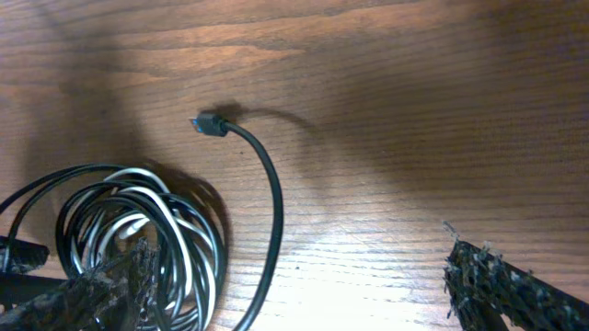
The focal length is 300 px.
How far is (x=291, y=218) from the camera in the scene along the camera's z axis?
0.593ft

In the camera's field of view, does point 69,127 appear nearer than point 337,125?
No

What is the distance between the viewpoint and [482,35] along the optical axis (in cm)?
15.5

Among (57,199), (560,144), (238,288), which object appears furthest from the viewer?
(57,199)

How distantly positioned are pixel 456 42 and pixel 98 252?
0.839 ft

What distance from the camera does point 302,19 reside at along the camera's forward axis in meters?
0.185

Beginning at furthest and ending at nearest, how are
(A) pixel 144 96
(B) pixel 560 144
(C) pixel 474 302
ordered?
1. (A) pixel 144 96
2. (B) pixel 560 144
3. (C) pixel 474 302

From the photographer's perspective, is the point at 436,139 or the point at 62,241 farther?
the point at 62,241

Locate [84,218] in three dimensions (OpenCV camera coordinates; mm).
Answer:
(-144, 38, 205)

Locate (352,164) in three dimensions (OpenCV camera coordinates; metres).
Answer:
(0.035, 0.000, 0.172)

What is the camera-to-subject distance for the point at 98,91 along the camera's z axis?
23.3cm

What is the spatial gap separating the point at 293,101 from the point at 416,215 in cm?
9.7

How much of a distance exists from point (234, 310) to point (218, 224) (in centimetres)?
5.5

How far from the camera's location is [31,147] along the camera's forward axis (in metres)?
0.252

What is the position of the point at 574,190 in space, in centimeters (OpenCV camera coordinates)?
(13.4, 1.3, 14.0)

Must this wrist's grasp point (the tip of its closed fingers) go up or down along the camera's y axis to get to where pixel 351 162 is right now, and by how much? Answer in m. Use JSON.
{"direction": "up", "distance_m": 0.036}

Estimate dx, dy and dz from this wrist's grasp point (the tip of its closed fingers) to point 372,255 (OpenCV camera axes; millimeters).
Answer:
(45, 16, 71)

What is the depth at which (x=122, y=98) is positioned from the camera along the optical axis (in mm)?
225

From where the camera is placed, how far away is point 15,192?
250mm

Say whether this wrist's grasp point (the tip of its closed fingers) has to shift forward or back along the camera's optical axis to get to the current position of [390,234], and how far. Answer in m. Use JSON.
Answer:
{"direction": "forward", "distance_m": 0.069}

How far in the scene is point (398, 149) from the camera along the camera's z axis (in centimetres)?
16.5

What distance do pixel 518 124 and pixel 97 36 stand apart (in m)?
0.295

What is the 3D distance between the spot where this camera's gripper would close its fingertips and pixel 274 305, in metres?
0.101

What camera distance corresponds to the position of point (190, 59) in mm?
208

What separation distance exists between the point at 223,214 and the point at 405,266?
113 mm

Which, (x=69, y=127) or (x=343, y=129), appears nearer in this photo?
(x=343, y=129)

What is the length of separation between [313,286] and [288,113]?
104 millimetres
